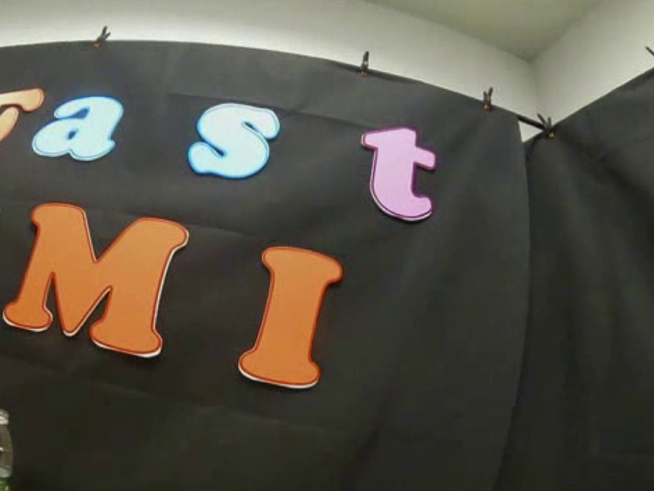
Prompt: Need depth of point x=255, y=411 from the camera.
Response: approx. 715 mm

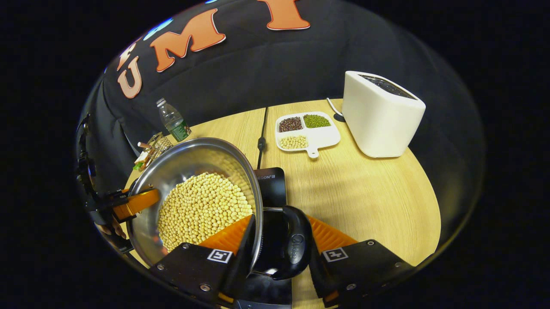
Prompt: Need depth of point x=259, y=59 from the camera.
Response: approx. 353 mm

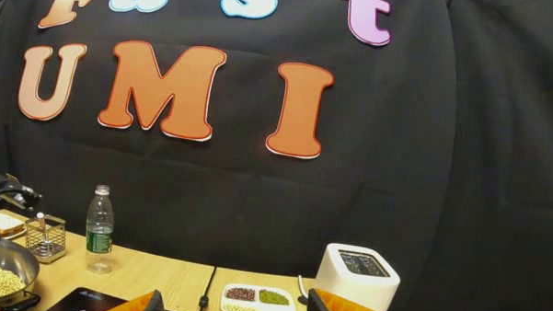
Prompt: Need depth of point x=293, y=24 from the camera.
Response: approx. 761 mm

